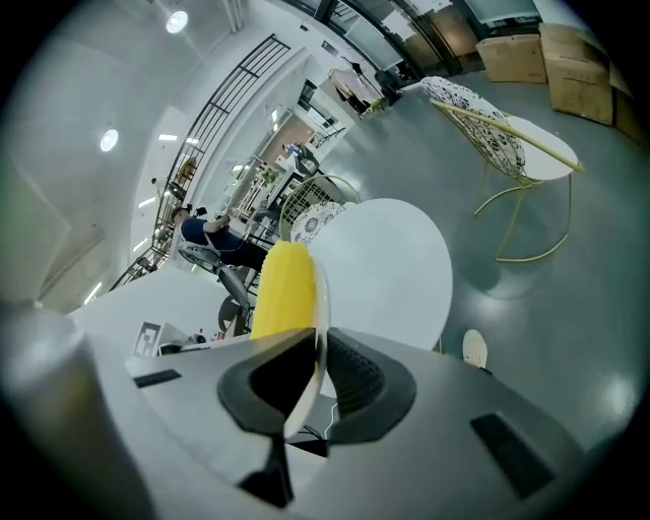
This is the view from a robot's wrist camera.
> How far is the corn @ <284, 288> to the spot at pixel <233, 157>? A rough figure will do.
about 5.1 m
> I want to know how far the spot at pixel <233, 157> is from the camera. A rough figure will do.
about 3.5 m
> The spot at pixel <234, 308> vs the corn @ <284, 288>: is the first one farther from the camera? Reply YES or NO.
YES
